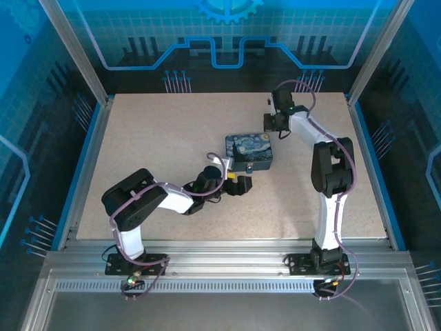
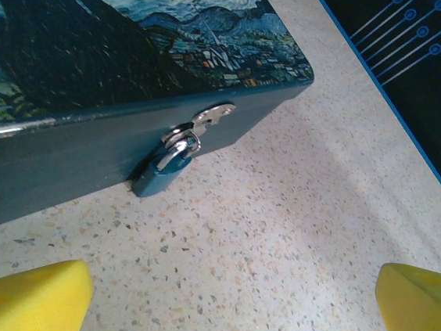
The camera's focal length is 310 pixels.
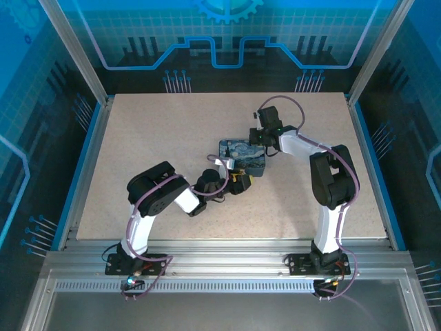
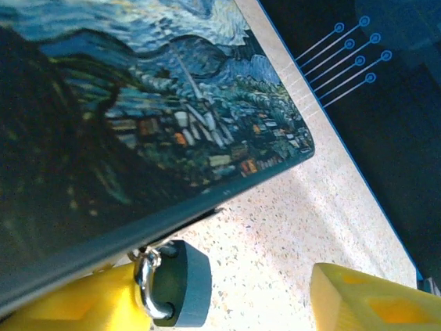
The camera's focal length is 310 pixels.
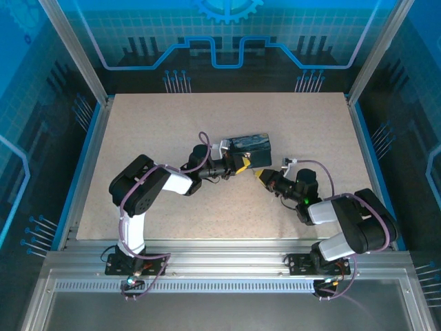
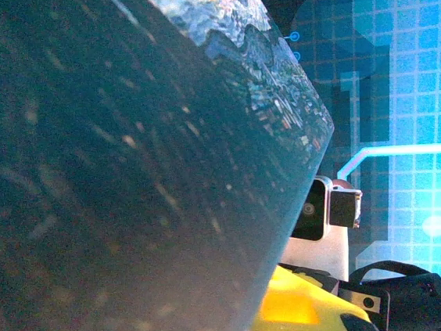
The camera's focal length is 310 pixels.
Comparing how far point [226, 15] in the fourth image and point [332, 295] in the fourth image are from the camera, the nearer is point [332, 295] in the fourth image.
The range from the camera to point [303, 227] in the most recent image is 20 centimeters.
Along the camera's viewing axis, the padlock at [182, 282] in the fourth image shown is 8 centimeters out.
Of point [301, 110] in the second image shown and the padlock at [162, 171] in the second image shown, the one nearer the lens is the padlock at [162, 171] in the second image shown.
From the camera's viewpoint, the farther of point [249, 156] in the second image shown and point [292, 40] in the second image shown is point [249, 156] in the second image shown.
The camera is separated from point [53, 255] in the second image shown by 12 centimeters.
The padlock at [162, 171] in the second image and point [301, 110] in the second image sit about 21 centimeters from each other.
